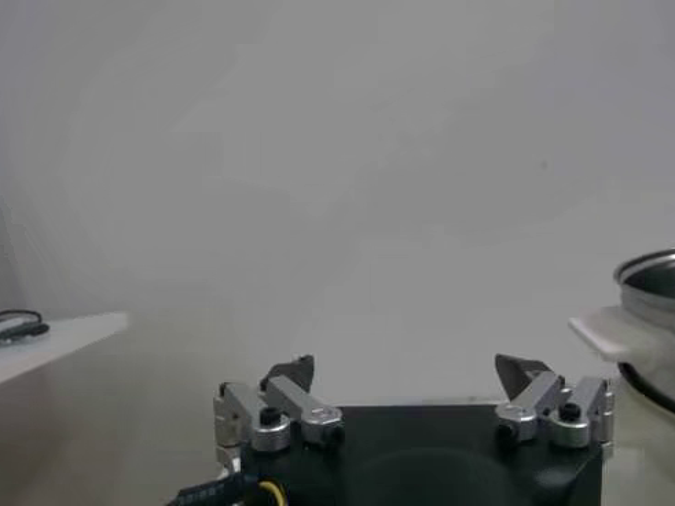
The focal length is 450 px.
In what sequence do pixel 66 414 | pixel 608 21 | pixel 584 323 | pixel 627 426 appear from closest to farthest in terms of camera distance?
1. pixel 627 426
2. pixel 584 323
3. pixel 608 21
4. pixel 66 414

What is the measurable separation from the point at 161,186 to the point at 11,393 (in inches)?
16.44

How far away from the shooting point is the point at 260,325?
0.684 metres

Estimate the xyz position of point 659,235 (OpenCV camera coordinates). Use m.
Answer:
(0.442, -0.024, 0.577)

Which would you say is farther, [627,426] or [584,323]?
[584,323]

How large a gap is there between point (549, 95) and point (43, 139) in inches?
28.45

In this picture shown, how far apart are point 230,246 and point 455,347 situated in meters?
0.359

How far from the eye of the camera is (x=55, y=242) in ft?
2.355

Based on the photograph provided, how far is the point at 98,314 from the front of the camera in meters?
0.721

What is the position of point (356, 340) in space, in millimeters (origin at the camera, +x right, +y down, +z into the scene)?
(29, 128, 664)

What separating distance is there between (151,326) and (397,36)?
55.1cm

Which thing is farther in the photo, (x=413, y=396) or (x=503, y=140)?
(x=413, y=396)

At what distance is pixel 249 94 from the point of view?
645 mm

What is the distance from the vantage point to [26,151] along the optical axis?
0.707 metres

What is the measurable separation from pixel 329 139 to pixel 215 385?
40.6cm

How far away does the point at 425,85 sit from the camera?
60.6 cm

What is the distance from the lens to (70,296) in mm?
725

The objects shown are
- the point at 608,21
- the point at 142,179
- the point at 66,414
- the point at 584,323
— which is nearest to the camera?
the point at 584,323

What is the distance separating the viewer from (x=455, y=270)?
0.629m

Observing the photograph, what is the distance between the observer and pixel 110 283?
71.2 cm

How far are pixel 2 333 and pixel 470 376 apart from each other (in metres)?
0.580

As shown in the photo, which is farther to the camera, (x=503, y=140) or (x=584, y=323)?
(x=503, y=140)

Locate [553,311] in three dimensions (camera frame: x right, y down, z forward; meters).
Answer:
(0.307, 0.083, 0.613)
